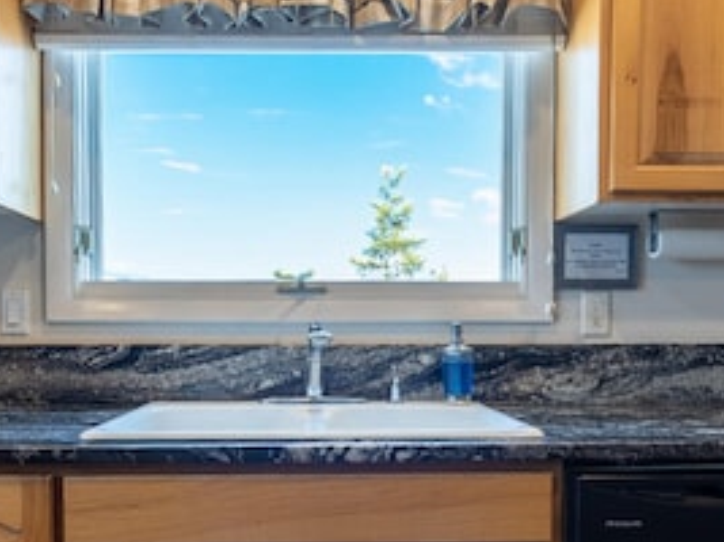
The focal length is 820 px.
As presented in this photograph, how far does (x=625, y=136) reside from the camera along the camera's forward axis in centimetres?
171

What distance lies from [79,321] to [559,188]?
1.21 meters

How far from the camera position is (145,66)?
2.11 meters

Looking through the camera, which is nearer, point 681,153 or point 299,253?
point 681,153

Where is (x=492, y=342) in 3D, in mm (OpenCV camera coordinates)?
(317, 181, 2026)

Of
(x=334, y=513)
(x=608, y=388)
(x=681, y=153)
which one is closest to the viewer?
(x=334, y=513)

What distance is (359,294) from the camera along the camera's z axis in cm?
205

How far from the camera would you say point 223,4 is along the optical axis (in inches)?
74.7

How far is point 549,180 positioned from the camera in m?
2.07

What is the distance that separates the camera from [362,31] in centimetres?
199

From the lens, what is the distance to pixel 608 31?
173 cm

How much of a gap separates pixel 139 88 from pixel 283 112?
36 cm

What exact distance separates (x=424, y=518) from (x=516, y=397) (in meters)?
0.66

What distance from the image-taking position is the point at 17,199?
1.80 meters

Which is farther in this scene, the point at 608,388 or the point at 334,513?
the point at 608,388

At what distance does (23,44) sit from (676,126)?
141 centimetres

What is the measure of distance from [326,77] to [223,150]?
32 centimetres

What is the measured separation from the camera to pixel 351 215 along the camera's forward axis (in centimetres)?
213

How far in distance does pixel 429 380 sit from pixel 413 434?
51 centimetres

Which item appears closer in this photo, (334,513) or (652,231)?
(334,513)

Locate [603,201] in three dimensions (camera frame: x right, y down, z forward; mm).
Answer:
(499, -138, 1755)

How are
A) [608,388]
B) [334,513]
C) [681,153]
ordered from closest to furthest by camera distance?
[334,513] → [681,153] → [608,388]

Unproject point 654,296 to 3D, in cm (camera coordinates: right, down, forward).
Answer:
(72, 7, 207)
